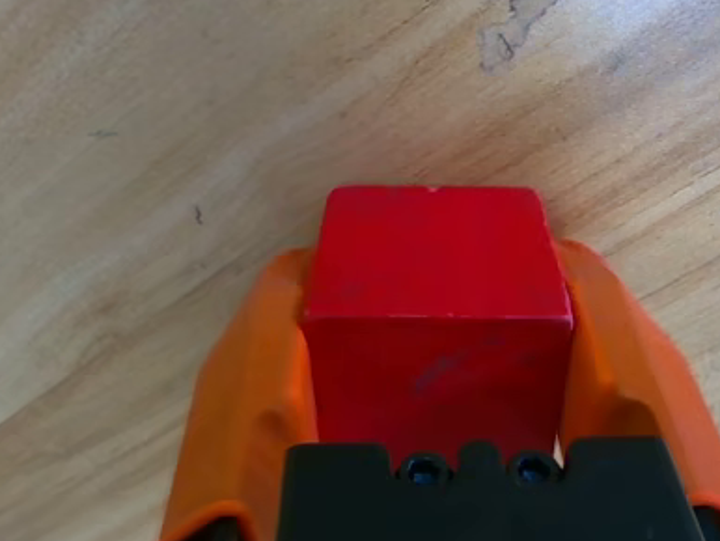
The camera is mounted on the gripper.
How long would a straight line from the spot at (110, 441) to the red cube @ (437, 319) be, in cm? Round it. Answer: About 12 centimeters
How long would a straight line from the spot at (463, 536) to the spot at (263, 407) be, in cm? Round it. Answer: About 4 centimeters
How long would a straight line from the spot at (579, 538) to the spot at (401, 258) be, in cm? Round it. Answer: About 6 centimeters
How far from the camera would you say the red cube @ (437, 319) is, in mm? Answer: About 108 millimeters
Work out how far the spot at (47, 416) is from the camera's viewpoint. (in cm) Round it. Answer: About 19 centimeters
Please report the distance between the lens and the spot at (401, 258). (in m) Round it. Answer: About 0.12 meters
